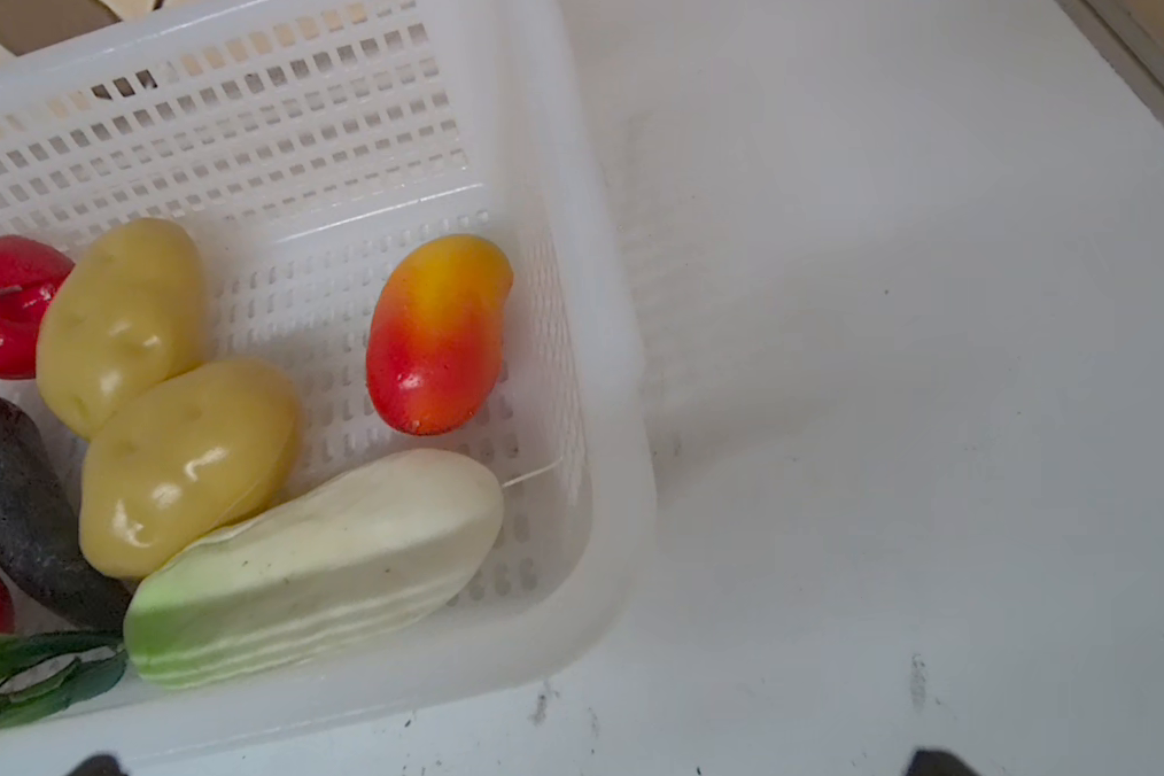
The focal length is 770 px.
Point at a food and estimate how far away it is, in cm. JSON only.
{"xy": [440, 309], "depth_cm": 28.3}
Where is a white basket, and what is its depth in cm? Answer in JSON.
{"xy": [341, 113], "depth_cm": 34.0}
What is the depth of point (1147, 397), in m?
0.259
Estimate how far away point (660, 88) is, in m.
0.376
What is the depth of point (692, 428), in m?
0.291
